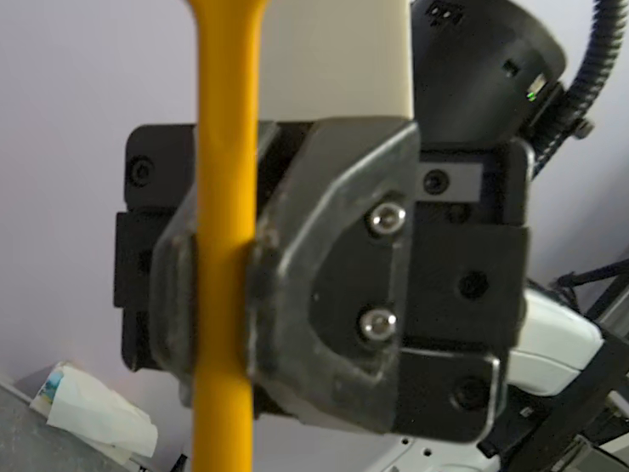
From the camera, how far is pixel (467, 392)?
Pixel (467, 392) sits about 5.8 in away.
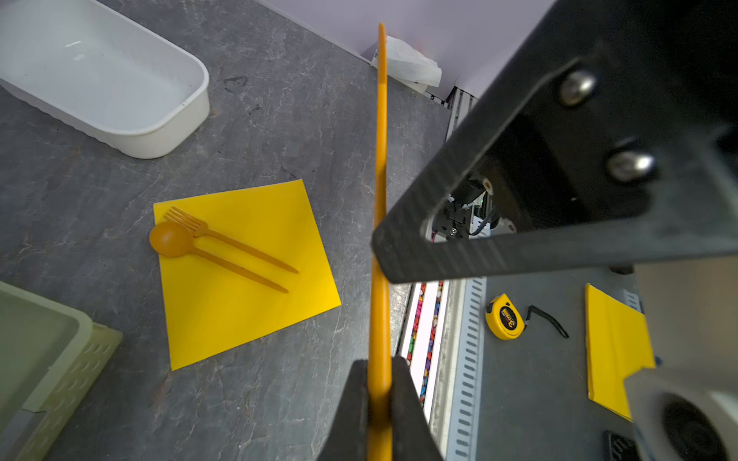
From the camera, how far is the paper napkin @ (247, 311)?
The paper napkin @ (247, 311) sits about 13.0 in away.
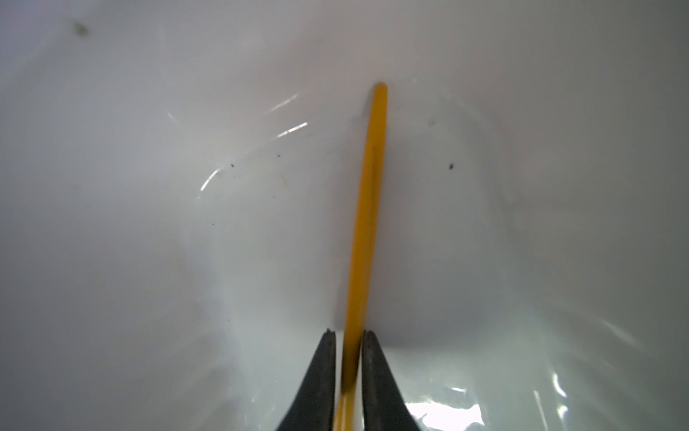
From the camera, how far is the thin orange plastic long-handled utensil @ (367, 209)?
The thin orange plastic long-handled utensil @ (367, 209) sits about 3.6 in away.
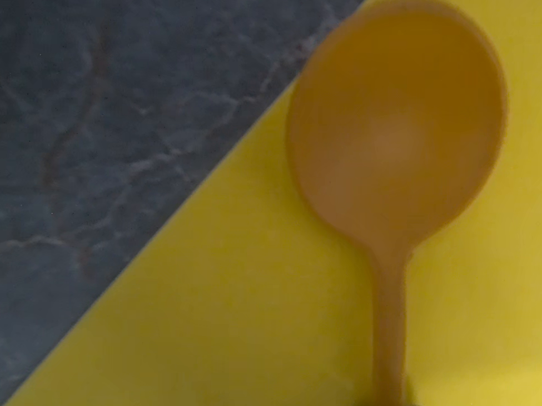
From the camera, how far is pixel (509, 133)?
Pixel (509, 133) sits about 2.9 in away.
